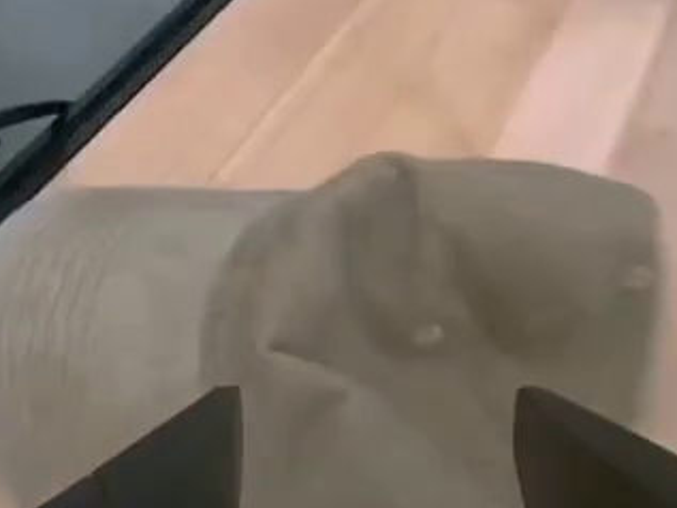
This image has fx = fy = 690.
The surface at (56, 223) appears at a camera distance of 20 centimetres.
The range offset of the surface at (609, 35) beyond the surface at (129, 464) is 27 centimetres.
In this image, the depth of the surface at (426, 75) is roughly 32 centimetres.
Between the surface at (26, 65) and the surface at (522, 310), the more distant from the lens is the surface at (26, 65).
